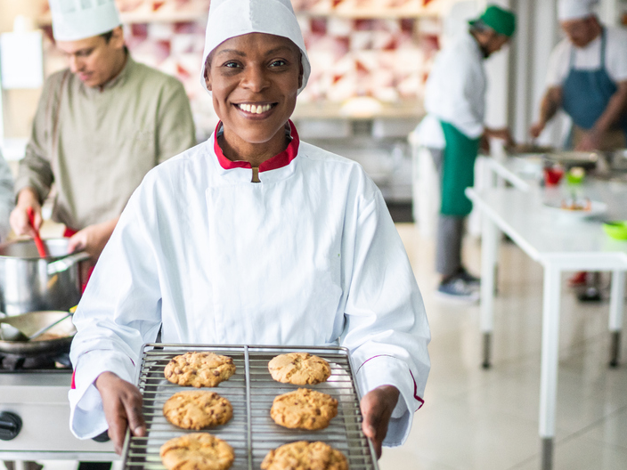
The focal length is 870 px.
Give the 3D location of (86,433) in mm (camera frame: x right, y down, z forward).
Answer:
(-380, 333, 1437)

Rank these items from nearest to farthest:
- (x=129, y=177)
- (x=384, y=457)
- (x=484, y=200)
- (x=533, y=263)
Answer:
(x=129, y=177) < (x=384, y=457) < (x=484, y=200) < (x=533, y=263)

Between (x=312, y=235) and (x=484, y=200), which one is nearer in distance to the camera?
(x=312, y=235)

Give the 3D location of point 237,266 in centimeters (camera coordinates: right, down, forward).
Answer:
(-13, 6, 151)

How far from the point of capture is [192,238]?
5.01ft

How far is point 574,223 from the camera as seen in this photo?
3723 millimetres

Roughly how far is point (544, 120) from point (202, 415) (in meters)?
4.66

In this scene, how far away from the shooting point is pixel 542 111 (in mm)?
5648

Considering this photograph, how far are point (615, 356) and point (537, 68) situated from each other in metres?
3.24

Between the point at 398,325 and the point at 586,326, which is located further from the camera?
the point at 586,326

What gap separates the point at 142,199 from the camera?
1.51 meters

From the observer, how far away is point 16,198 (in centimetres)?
276

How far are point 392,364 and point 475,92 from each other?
3.99 metres

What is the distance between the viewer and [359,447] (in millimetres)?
1359

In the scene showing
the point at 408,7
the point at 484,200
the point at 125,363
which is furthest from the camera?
the point at 408,7

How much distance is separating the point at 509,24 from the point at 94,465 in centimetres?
356

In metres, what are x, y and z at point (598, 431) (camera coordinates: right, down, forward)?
(1.16, 0.80, 3.61)

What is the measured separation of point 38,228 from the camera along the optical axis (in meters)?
2.50

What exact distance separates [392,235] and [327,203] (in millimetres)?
130

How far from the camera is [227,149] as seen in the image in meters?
1.55

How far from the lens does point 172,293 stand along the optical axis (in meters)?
1.53

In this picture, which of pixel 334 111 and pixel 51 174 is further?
pixel 334 111

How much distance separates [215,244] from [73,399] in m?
0.35
